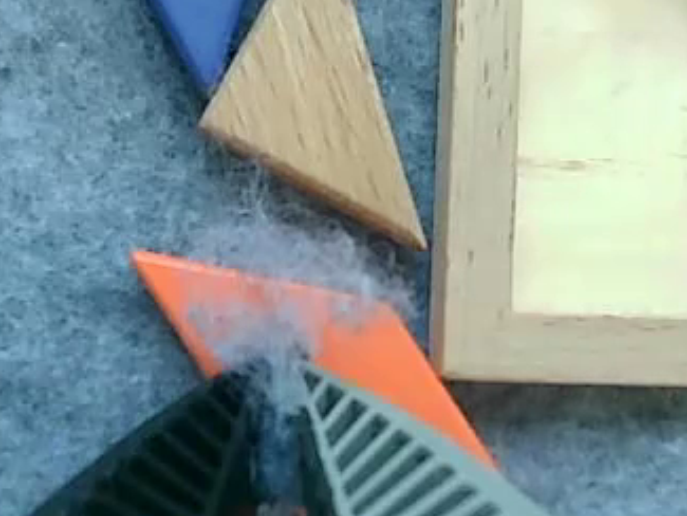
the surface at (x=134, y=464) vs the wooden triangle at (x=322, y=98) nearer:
the surface at (x=134, y=464)
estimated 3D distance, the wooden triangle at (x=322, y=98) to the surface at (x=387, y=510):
55 mm
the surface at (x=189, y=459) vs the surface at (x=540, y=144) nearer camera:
the surface at (x=189, y=459)
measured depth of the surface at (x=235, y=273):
126 mm
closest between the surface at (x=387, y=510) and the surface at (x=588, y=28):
the surface at (x=387, y=510)
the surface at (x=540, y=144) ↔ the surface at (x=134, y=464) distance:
71 mm
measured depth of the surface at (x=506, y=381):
136 mm
